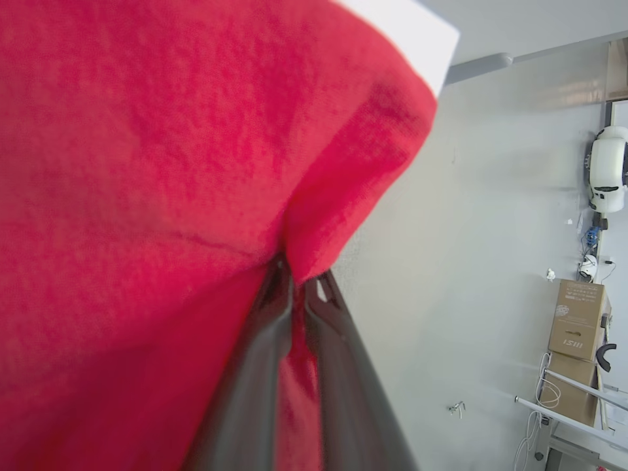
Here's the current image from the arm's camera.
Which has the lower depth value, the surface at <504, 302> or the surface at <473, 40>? The surface at <473, 40>
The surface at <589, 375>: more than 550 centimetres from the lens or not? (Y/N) N
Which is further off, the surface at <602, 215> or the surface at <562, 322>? The surface at <602, 215>
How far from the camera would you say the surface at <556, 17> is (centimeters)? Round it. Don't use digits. Fifty-five centimetres
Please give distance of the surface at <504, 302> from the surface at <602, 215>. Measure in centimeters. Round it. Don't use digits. One hundred ninety centimetres
